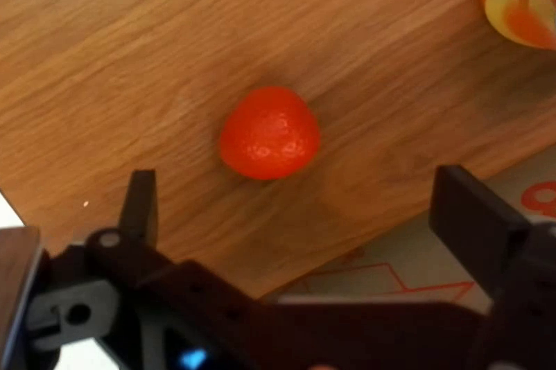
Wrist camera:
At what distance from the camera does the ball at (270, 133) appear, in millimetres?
225 millimetres from the camera.
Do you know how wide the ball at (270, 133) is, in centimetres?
Approximately 4.2 centimetres.
